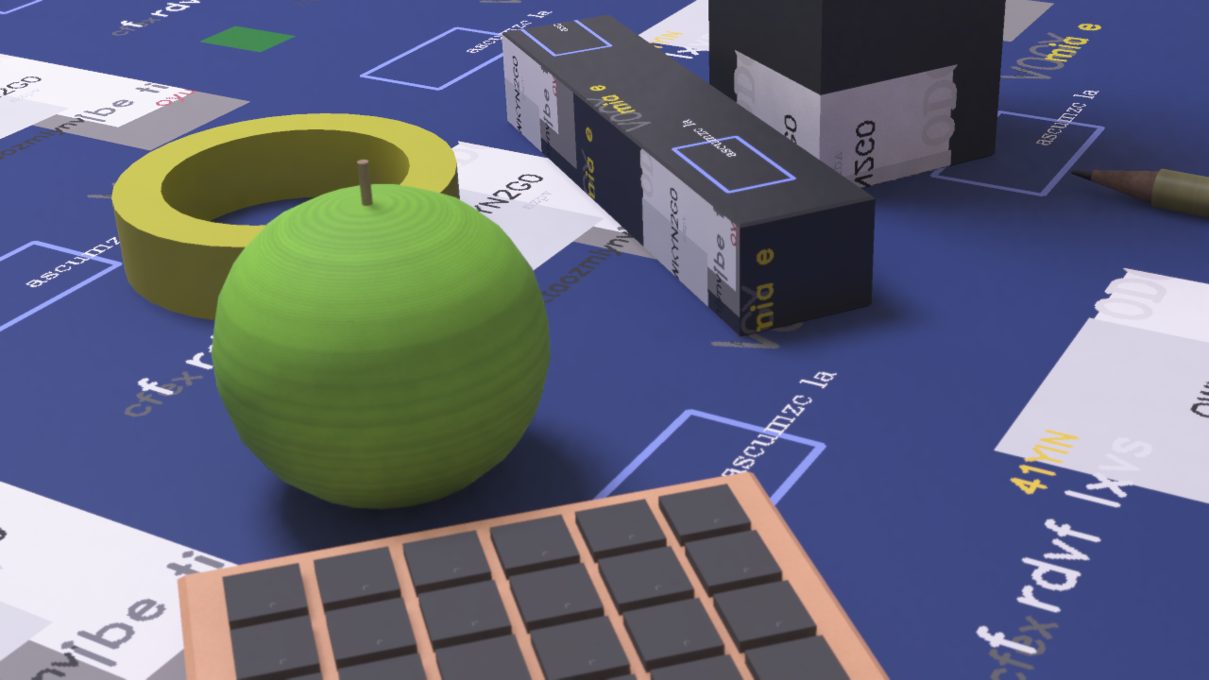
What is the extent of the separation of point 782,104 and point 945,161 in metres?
0.06

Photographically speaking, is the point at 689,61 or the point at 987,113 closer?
the point at 987,113

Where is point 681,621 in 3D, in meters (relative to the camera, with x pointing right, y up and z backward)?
(0.015, -0.056, -0.345)

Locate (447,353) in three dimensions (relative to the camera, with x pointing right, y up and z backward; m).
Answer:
(-0.034, -0.003, -0.377)

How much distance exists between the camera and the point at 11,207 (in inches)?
23.07

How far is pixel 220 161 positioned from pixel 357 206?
188 mm

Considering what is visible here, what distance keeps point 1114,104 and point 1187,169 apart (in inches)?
2.46

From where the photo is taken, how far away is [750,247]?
0.47m

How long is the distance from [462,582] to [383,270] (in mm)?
69

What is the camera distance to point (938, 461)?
0.42 m

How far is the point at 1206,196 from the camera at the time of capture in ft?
1.76

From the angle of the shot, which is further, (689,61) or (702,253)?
(689,61)

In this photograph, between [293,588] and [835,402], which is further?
[835,402]

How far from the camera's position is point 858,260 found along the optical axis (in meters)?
0.49

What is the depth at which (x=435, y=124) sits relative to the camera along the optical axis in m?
0.64

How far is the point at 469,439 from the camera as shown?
38.7 cm

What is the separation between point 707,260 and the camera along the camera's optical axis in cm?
49.3
